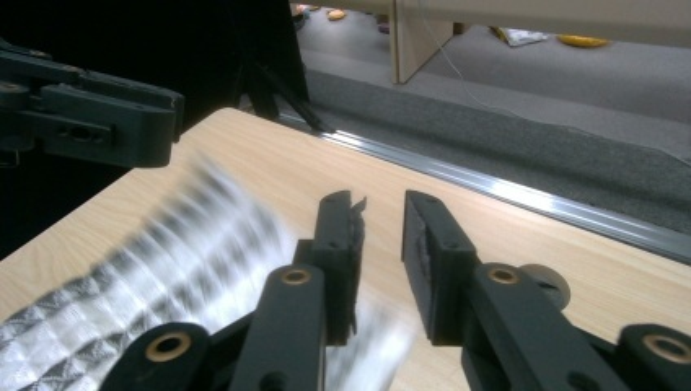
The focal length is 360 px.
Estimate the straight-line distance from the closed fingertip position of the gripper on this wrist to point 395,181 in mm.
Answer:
328

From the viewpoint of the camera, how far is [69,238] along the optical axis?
450mm

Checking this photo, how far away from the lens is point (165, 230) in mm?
434

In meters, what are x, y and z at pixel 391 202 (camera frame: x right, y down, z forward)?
(0.055, 0.009, 0.412)

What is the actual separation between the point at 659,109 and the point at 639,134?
185 millimetres

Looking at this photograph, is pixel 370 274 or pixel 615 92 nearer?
pixel 370 274

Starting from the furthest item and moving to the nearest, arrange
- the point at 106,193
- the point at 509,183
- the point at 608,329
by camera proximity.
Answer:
the point at 509,183, the point at 106,193, the point at 608,329

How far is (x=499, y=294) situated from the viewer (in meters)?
0.063

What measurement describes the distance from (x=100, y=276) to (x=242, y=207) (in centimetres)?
17.3

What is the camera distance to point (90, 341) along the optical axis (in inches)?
13.51

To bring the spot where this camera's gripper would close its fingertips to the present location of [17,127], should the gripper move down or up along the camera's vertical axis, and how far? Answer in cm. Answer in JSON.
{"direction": "up", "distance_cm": 2.9}

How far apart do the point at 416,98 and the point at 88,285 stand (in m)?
1.495

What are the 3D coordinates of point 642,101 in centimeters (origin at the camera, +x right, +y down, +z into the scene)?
(118.2, -37.1, 139.5)

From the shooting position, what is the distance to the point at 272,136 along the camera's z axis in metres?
0.535

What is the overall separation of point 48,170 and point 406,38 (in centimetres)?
141.5

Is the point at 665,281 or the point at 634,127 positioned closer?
the point at 665,281

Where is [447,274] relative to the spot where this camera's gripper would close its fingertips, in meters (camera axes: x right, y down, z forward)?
(0.012, 0.010, -0.040)

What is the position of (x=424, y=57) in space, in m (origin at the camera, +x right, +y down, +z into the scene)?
(0.401, -0.693, 1.780)

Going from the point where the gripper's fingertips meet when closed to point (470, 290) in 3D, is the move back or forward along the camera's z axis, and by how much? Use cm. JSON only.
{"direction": "back", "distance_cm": 4.2}

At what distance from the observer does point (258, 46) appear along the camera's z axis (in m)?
1.392

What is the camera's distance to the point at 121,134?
12.9 centimetres

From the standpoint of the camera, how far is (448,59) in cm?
182.7

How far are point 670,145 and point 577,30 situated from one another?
0.515 meters

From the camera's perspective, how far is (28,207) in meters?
0.983

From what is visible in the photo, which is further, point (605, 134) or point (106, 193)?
point (605, 134)

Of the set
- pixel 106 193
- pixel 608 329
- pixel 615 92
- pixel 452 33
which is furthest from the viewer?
pixel 452 33

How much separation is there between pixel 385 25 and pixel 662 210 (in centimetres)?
171.7
